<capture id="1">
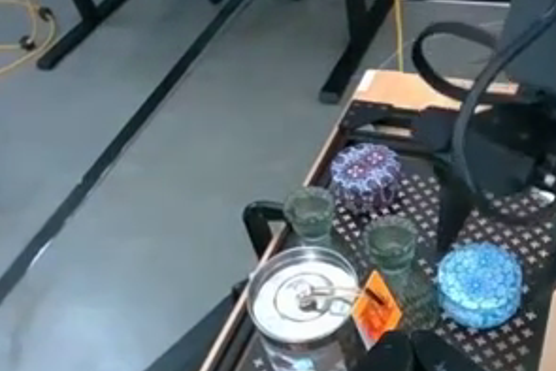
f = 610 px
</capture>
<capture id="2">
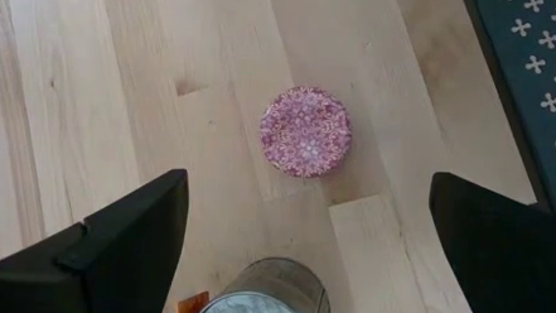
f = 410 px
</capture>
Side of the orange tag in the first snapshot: right.
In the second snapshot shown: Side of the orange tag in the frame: left.
